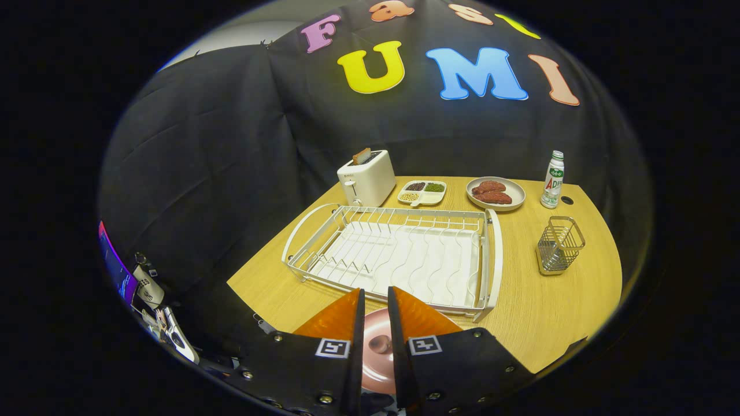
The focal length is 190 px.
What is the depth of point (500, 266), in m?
0.19
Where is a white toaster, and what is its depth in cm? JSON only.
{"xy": [366, 178], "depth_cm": 55.5}
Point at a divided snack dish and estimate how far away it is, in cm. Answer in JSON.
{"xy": [422, 193], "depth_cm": 62.8}
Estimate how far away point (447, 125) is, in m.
0.62
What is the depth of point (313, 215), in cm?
69.7
